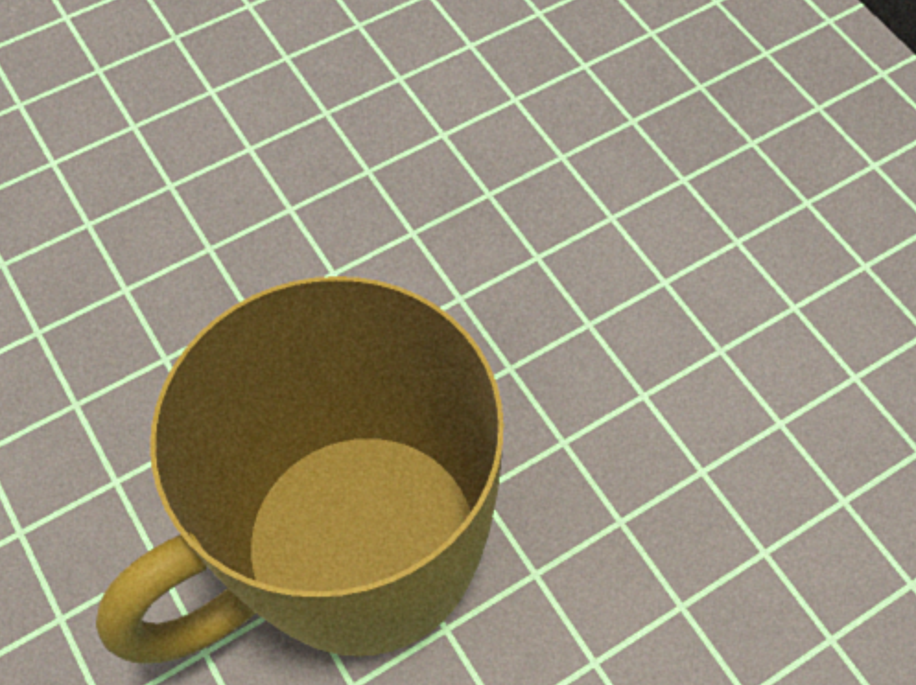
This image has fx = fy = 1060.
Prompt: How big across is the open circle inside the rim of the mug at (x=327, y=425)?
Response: About 75 millimetres.

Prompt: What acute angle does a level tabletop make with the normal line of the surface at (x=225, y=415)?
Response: About 3°.

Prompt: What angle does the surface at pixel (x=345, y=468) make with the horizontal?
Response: About 0°.

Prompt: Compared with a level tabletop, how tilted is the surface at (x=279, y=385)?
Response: About 86°.

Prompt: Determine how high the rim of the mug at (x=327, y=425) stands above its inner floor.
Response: About 79 millimetres.

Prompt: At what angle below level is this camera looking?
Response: About 61°.

